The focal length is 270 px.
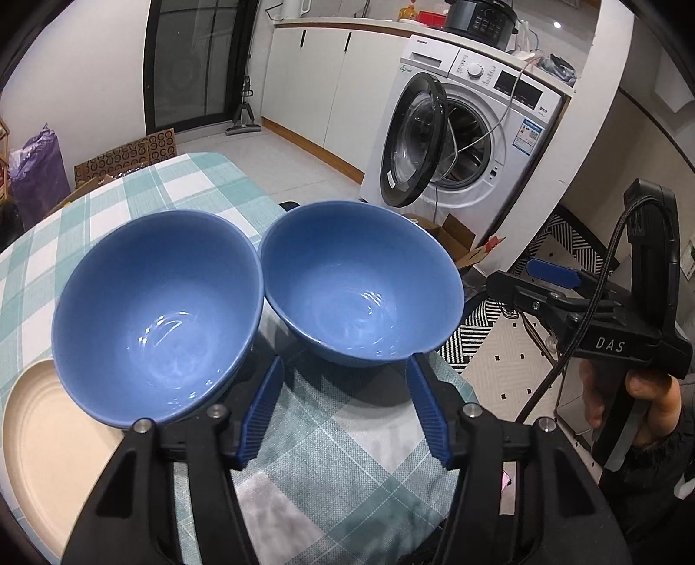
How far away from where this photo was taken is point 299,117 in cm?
142.5

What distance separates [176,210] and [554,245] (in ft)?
5.178

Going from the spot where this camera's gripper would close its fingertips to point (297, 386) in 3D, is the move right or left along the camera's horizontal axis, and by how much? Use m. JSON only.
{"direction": "left", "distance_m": 0.041}

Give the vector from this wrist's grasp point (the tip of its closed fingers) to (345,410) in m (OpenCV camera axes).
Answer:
(0.000, 0.070, 0.081)

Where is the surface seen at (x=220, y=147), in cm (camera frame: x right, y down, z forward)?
(-81.6, -91.7, 141.7)

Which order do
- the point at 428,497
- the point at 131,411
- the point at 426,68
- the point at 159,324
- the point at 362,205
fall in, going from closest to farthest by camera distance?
1. the point at 131,411
2. the point at 428,497
3. the point at 159,324
4. the point at 362,205
5. the point at 426,68

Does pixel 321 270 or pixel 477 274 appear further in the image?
pixel 477 274

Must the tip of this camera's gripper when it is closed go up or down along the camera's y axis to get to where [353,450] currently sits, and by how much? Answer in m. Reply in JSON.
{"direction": "down", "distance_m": 0.098}

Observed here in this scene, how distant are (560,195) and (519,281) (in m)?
0.846

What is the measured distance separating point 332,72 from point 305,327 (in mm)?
1452

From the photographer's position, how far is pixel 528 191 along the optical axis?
719mm

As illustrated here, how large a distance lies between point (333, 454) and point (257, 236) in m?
0.264

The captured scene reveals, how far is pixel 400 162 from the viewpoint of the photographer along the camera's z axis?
0.923m

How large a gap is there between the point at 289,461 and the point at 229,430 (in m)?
0.144

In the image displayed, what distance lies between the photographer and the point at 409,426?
0.696 ft

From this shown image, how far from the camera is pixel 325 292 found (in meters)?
0.272

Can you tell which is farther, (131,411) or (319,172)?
(319,172)

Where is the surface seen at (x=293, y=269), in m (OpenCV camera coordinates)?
(-0.048, -0.018, 0.244)

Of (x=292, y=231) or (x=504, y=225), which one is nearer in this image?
(x=292, y=231)

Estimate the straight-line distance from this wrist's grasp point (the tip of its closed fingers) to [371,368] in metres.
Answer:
0.122

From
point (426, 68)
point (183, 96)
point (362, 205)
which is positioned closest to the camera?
point (362, 205)

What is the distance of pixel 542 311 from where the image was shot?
120 mm

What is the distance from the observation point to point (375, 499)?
0.164m

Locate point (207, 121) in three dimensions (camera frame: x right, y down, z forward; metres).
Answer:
(-0.988, -1.199, 1.446)

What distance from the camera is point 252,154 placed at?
1.407 metres

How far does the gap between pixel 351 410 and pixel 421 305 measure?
11.6 centimetres

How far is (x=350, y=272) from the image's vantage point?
284mm
